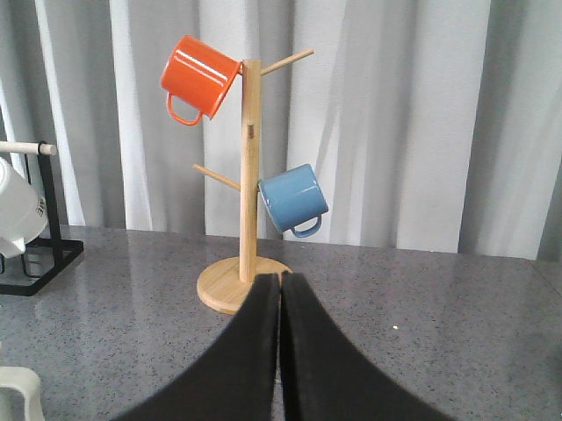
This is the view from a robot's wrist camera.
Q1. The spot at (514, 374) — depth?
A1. It's 43.5 cm away.

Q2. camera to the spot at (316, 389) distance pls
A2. Maybe 6.4 cm.

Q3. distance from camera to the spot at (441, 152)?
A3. The spot at (441, 152) sits about 62.1 cm away.

